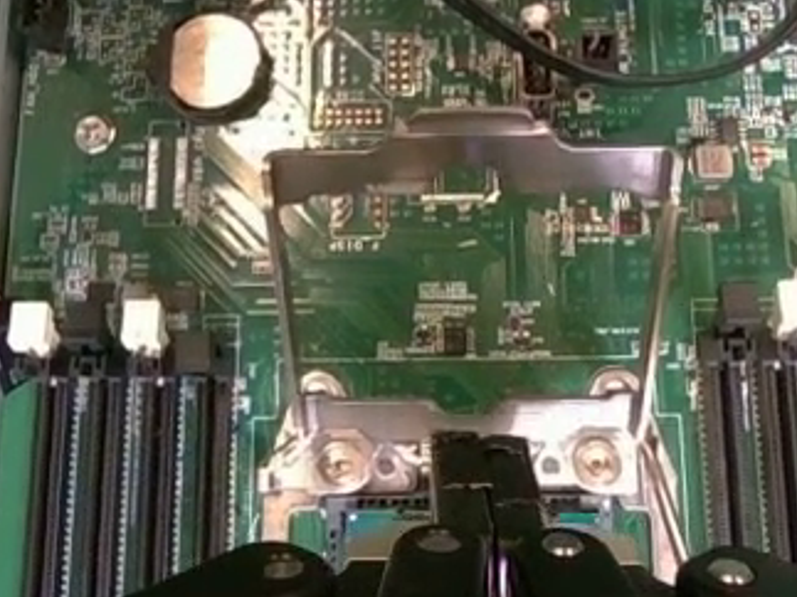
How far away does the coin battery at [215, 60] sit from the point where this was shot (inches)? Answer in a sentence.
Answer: Along the camera's viewing axis, the coin battery at [215, 60] is 7.7 in out.
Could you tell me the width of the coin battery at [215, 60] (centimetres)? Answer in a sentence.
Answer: The real-world width of the coin battery at [215, 60] is close to 2.1 cm.
